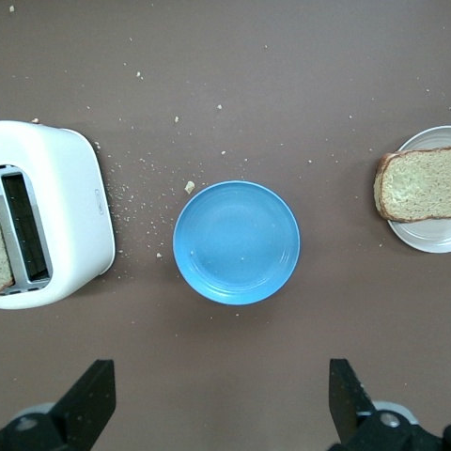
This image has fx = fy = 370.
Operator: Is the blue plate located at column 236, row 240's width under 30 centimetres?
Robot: Yes
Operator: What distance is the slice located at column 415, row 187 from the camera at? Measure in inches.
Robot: The camera sees the slice located at column 415, row 187 at a depth of 21.6 inches.
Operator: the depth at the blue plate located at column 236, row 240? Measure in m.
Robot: From the viewpoint of this photo, the blue plate located at column 236, row 240 is 0.589 metres away.
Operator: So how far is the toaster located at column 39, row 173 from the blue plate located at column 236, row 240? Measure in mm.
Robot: Between the toaster located at column 39, row 173 and the blue plate located at column 236, row 240, the distance is 293 millimetres.
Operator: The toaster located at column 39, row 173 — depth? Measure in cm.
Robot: The camera sees the toaster located at column 39, row 173 at a depth of 41.1 centimetres.
